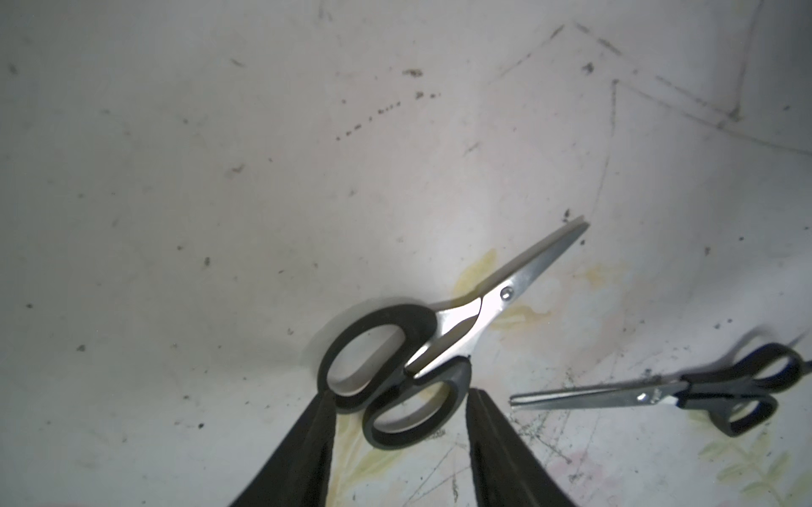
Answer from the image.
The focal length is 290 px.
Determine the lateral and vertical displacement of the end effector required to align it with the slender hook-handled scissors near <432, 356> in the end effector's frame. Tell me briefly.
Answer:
Approximately 1.3 cm to the right and 0.1 cm up.
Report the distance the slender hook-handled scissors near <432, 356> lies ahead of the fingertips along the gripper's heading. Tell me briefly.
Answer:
2.0 cm along the approach axis.
